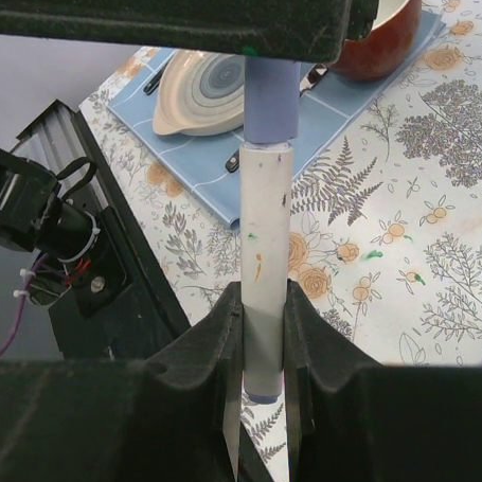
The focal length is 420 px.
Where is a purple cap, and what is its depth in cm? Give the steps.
Location: (271, 101)
Edge pixels: (244, 100), (298, 102)
Span in pixels = √((298 − 244)² + (102 − 100)²) = 54 px
Actual span ≈ 1.2 cm
Distance = focal length × actual span ÷ span in pixels = 420 × 1.2 ÷ 54 = 9.3 cm
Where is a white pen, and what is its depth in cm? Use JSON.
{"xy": [267, 224], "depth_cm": 10.5}
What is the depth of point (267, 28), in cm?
7.0
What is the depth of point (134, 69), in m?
0.63
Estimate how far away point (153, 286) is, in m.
0.44
